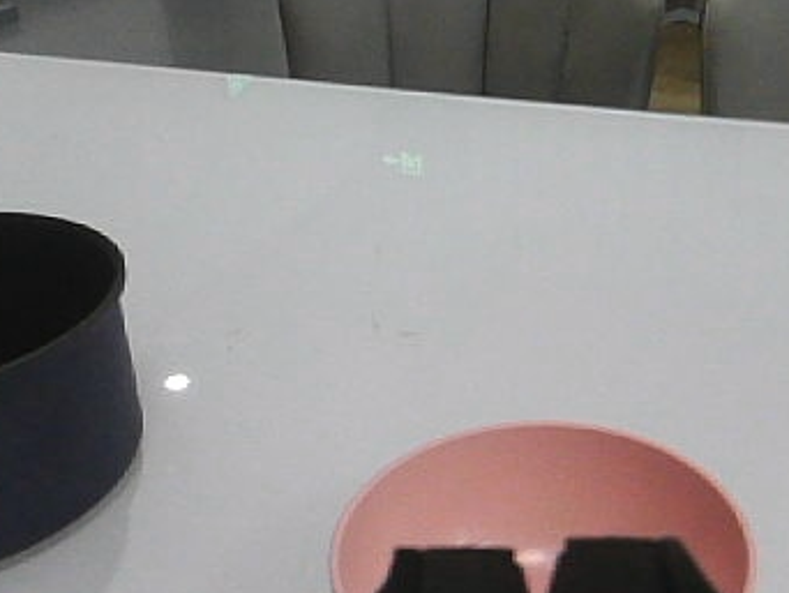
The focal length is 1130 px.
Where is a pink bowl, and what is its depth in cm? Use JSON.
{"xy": [543, 488], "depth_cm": 42.9}
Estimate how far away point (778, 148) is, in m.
0.839
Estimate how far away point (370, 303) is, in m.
0.634
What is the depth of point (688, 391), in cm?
55.2
